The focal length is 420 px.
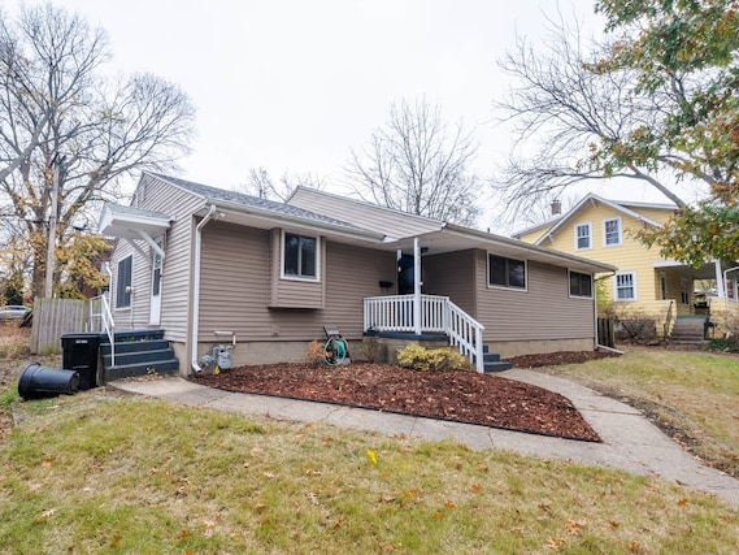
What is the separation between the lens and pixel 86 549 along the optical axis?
2.50 meters

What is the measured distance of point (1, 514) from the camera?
113 inches

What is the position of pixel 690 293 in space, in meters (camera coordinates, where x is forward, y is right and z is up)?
(22.14, 16.53, -0.80)

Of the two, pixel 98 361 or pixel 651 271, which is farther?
pixel 651 271

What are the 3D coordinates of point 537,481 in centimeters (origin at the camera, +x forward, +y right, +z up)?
(353, 139, -170)

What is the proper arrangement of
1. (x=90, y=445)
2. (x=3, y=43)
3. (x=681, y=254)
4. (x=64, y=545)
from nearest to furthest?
1. (x=64, y=545)
2. (x=90, y=445)
3. (x=681, y=254)
4. (x=3, y=43)

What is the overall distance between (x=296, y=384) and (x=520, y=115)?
13.1m

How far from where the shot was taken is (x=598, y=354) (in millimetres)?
14202

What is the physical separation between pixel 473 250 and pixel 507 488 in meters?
7.92

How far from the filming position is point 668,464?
4.26 m

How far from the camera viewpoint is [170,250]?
344 inches

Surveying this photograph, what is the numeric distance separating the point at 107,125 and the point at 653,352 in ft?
83.0

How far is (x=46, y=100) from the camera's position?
1796 centimetres

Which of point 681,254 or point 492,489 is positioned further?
point 681,254

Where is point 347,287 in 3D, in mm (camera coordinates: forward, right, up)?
(10134, -552, -253)

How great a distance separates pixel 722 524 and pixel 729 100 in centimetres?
482

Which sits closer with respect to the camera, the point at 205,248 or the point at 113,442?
the point at 113,442

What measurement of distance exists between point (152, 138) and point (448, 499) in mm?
24913

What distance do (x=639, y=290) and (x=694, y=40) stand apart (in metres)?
16.4

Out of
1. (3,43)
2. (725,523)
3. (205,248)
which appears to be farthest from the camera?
(3,43)

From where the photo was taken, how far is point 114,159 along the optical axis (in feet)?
70.0

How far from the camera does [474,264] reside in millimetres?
10726

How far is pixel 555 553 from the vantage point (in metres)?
2.59
